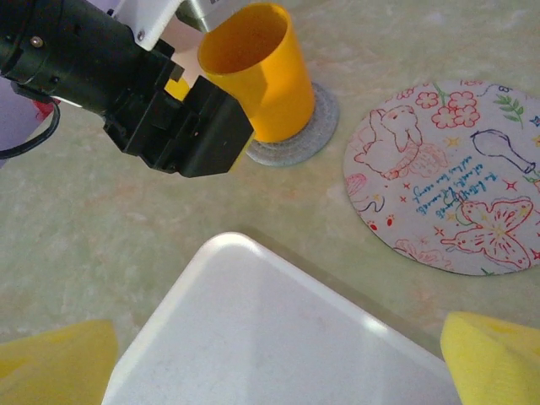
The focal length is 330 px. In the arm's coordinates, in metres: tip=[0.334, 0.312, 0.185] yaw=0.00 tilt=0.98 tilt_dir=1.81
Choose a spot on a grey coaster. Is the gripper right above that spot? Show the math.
Grey coaster: pixel (297, 143)
Spot straight below the gripper: (356, 361)
Gap right in the picture ≈ -0.030 m
Gap up in the picture ≈ 0.194 m
Picture right, in the arm's axes = (cos(yaw), sin(yaw)) = (cos(0.00), sin(0.00)) = (1.000, 0.000)
Picture up, in the arm's axes = (-sin(yaw), cos(yaw)) = (0.000, 1.000)
Move = gap right × picture right + gap up × picture up = -0.030 × (1.000, 0.000) + 0.194 × (0.000, 1.000) = (-0.030, 0.194) m
New position = tip + move = (0.334, 0.312) + (-0.030, 0.194) = (0.304, 0.506) m
Distance to move = √((-0.030)² + 0.194²) = 0.196 m
Lined up (within 0.02 m)? 0.196 ≥ 0.02, so no
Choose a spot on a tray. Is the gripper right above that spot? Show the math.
Tray: pixel (254, 330)
Spot straight below the gripper: (356, 361)
Gap right in the picture ≈ -0.077 m
Gap up in the picture ≈ 0.025 m
Picture right, in the arm's axes = (cos(yaw), sin(yaw)) = (cos(0.00), sin(0.00)) = (1.000, 0.000)
Picture up, in the arm's axes = (-sin(yaw), cos(yaw)) = (0.000, 1.000)
Move = gap right × picture right + gap up × picture up = -0.077 × (1.000, 0.000) + 0.025 × (0.000, 1.000) = (-0.077, 0.025) m
New position = tip + move = (0.334, 0.312) + (-0.077, 0.025) = (0.257, 0.337) m
Distance to move = √((-0.077)² + 0.025²) = 0.081 m
Lined up (within 0.02 m)? 0.081 ≥ 0.02, so no
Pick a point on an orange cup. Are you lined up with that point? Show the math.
Orange cup: pixel (257, 71)
Spot straight below the gripper: (356, 361)
Gap right in the picture ≈ -0.033 m
Gap up in the picture ≈ 0.191 m
Picture right, in the arm's axes = (cos(yaw), sin(yaw)) = (cos(0.00), sin(0.00)) = (1.000, 0.000)
Picture up, in the arm's axes = (-sin(yaw), cos(yaw)) = (0.000, 1.000)
Move = gap right × picture right + gap up × picture up = -0.033 × (1.000, 0.000) + 0.191 × (0.000, 1.000) = (-0.033, 0.191) m
New position = tip + move = (0.334, 0.312) + (-0.033, 0.191) = (0.301, 0.503) m
Distance to move = √((-0.033)² + 0.191²) = 0.194 m
Lined up (within 0.02 m)? 0.194 ≥ 0.02, so no
